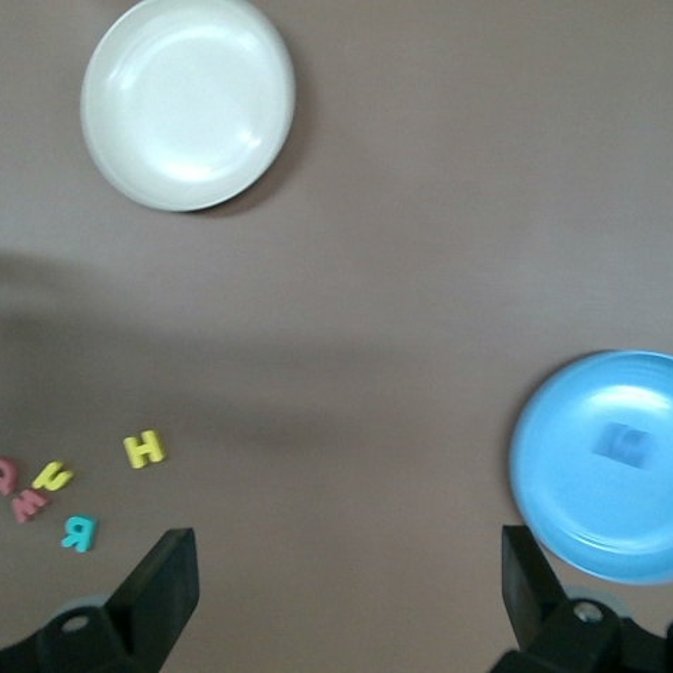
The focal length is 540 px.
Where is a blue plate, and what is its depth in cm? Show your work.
Position in the image: (640, 473)
Edges: (637, 351), (637, 582)
Span in the image = 582 - 351 = 231 px
Actual span: about 19.7 cm
Depth = focal length * actual span / span in the image = 540 * 19.7 / 231 = 46.1 cm
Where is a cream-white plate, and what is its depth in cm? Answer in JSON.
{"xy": [188, 94], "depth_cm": 51.1}
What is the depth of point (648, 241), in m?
0.471
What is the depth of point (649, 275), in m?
0.472
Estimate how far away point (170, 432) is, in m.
0.526
